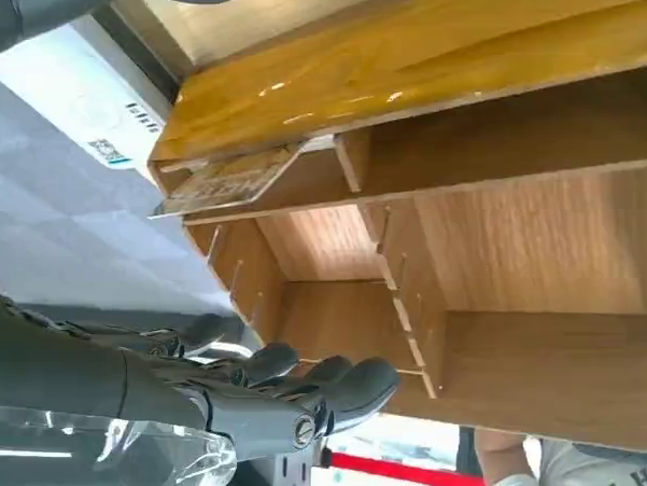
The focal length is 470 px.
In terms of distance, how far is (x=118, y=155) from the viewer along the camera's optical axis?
11.31 inches

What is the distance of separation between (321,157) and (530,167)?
89mm

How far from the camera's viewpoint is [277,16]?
21.6 centimetres

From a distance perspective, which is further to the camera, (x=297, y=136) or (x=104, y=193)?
(x=104, y=193)

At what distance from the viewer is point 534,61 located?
140mm

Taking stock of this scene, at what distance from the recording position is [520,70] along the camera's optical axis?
0.463 ft

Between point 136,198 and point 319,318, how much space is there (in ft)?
6.519

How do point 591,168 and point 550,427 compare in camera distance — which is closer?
point 591,168

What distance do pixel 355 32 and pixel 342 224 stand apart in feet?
0.341

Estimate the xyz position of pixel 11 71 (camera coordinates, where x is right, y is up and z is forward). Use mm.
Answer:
(-166, 92, 232)

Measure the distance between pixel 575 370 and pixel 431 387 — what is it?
67 millimetres

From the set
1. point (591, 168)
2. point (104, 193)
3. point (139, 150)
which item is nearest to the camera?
point (591, 168)

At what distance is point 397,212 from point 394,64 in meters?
0.070

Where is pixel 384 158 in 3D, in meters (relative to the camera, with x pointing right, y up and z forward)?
(0.024, 0.034, 0.192)

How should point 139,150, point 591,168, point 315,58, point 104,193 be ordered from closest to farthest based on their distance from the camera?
1. point 591,168
2. point 315,58
3. point 139,150
4. point 104,193

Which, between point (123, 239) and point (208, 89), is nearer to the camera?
point (208, 89)

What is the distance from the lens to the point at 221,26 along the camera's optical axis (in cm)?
22.6

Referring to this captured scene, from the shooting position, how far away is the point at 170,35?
0.767 feet

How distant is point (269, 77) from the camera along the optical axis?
0.207 meters

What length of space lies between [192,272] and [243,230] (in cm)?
260.2

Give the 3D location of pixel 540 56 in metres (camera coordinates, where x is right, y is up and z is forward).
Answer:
(0.062, 0.053, 0.140)

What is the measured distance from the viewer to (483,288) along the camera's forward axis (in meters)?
0.256

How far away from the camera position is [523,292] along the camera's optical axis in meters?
0.248
